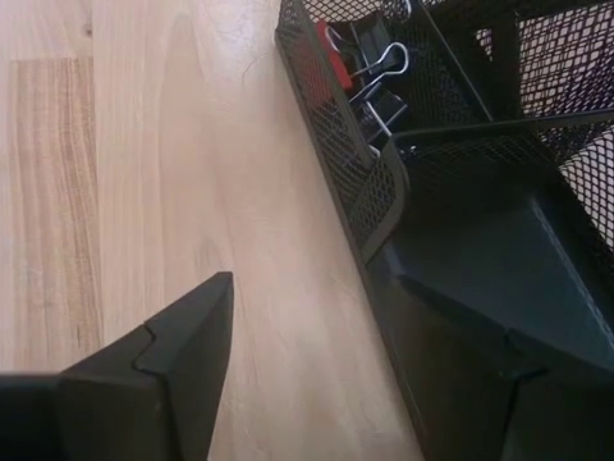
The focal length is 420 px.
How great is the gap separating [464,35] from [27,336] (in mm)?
206

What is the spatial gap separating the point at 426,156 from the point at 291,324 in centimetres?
7.1

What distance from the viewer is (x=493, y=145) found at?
5.70 inches

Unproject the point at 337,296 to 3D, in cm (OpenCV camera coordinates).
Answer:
(1.0, 2.3, 14.9)

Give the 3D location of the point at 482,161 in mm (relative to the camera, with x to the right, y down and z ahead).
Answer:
(62, -24, 151)

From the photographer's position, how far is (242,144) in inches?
6.75

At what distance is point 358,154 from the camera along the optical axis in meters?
0.145

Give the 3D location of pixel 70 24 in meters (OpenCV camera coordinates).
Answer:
(-0.110, -0.096, 0.184)

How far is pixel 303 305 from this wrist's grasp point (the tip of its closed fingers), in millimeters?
37

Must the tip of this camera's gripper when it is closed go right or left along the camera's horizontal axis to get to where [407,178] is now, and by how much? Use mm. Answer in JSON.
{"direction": "right", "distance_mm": 27}

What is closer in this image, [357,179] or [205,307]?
[205,307]

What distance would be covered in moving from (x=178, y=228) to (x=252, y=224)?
0.027 meters

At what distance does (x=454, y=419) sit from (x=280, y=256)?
0.086 m

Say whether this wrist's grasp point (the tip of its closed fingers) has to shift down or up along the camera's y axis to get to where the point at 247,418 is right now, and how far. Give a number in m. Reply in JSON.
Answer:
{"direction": "down", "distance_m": 0.039}

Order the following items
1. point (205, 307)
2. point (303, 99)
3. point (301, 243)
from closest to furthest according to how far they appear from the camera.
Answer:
point (205, 307) → point (301, 243) → point (303, 99)

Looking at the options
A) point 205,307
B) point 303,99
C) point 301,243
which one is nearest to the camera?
point 205,307

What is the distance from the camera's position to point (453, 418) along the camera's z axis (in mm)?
79

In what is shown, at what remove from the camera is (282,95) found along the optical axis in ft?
0.615

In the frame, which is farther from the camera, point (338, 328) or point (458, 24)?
point (458, 24)

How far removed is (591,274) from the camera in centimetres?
17.2

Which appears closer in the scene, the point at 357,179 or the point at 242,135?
the point at 357,179

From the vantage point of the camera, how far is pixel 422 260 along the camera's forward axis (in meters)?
0.162

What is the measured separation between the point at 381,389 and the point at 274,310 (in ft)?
0.144

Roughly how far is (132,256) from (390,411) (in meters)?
0.101

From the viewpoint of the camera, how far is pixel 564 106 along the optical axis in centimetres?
17.5

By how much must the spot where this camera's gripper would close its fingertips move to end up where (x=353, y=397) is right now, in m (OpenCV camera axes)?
(0.012, 0.036, 0.025)

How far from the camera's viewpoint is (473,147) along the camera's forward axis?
0.143 metres
